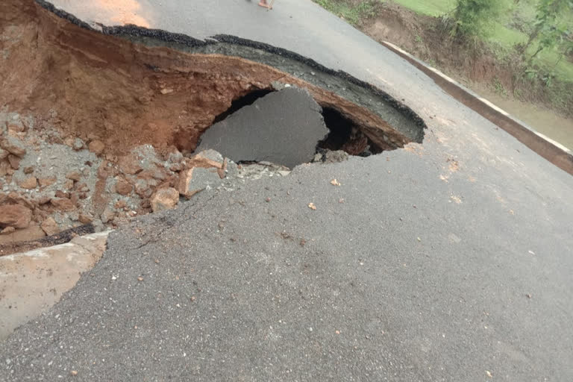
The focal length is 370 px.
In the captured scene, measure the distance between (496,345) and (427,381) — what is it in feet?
3.01

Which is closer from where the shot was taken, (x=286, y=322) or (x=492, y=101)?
(x=286, y=322)

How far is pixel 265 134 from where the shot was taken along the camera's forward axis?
5105 mm

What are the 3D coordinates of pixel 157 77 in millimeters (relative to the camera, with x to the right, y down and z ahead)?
(-1680, -1467, 4750)

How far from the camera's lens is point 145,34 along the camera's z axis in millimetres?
4359

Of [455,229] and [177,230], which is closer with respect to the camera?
[177,230]

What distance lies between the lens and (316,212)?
3.64 meters

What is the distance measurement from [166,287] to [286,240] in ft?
3.64

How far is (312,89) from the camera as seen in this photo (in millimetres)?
5691

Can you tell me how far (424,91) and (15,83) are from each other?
6.94 m

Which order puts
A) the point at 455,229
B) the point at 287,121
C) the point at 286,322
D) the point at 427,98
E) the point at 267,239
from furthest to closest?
the point at 427,98
the point at 287,121
the point at 455,229
the point at 267,239
the point at 286,322

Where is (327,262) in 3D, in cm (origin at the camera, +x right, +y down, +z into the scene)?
(36, 62, 320)

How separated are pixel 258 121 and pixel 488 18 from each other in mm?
10598

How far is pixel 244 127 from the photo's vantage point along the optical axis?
207 inches

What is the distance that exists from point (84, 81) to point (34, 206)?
1.71 m

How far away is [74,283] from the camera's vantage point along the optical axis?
242 cm

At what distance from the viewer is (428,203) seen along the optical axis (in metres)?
4.42

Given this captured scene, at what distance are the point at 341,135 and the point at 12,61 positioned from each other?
5077 mm

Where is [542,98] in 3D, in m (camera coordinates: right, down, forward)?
(9.32, -3.35, 13.31)

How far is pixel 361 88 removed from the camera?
19.8ft

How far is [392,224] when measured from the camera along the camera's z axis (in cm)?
389

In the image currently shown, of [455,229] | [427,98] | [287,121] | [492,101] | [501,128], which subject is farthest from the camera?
[492,101]
